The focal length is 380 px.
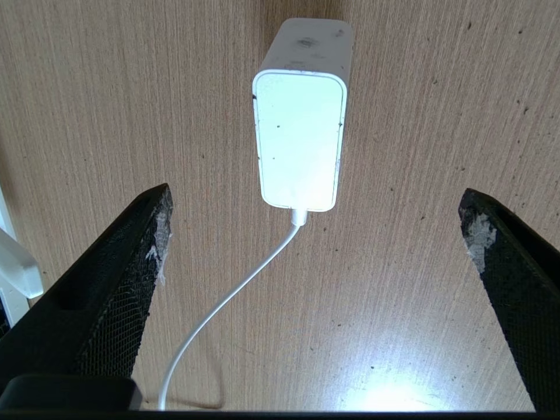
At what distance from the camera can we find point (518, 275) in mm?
86

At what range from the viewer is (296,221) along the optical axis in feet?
0.534

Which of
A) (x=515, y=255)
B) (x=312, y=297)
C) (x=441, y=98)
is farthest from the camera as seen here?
(x=312, y=297)

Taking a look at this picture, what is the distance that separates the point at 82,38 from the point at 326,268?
0.549ft

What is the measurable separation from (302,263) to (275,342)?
0.222 ft

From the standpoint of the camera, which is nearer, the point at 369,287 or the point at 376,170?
the point at 376,170

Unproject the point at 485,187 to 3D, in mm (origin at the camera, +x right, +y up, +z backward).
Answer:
(96, 10, -175)

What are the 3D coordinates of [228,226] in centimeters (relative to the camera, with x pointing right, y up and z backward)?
(-2.8, -0.9, -21.0)

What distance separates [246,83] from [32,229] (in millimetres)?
168

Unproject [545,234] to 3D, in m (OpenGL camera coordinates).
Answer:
(0.129, -0.012, -0.180)

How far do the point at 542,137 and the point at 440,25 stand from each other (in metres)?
0.066

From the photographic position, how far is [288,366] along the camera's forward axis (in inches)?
10.08

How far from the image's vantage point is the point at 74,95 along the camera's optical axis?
19.1 cm

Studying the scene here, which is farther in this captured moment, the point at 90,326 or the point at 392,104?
the point at 392,104

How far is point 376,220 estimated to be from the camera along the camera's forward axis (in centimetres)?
19.2

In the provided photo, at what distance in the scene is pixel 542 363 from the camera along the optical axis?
7.9cm

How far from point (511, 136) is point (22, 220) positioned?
0.274 meters

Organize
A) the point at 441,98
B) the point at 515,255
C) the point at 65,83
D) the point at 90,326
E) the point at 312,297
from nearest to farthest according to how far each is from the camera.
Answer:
the point at 90,326 < the point at 515,255 < the point at 441,98 < the point at 65,83 < the point at 312,297

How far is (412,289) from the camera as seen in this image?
0.682ft

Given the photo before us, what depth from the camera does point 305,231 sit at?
203 mm

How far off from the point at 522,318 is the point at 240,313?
0.178m

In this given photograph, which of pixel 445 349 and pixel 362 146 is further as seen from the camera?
pixel 445 349

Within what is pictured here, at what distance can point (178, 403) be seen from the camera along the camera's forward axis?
29.9cm
